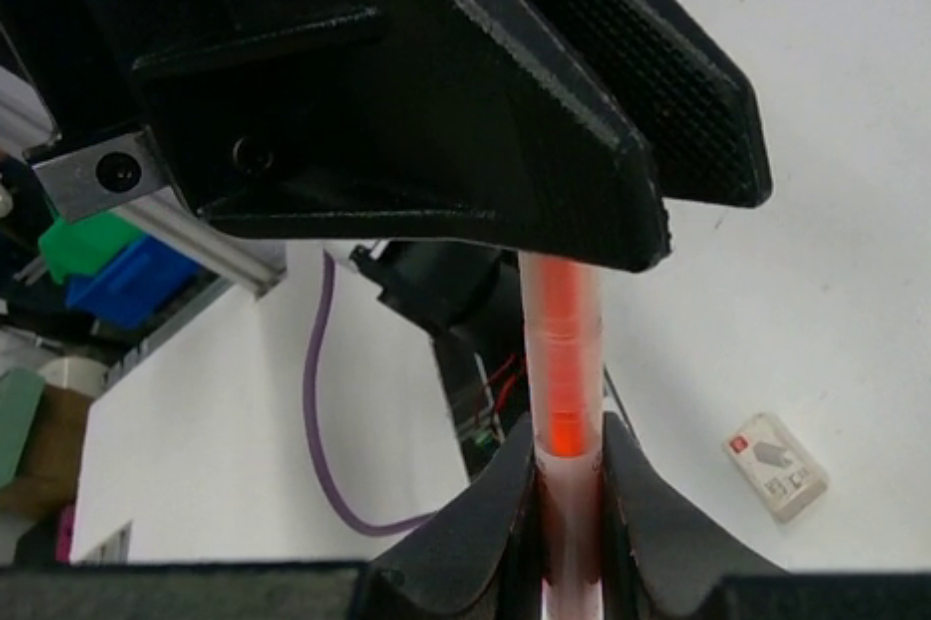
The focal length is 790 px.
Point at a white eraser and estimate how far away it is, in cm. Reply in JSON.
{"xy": [770, 455], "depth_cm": 42.4}
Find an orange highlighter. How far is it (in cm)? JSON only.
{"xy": [561, 290], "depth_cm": 9.2}
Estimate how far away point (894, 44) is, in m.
0.524
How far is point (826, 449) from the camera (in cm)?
42.5
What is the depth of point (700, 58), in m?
0.069
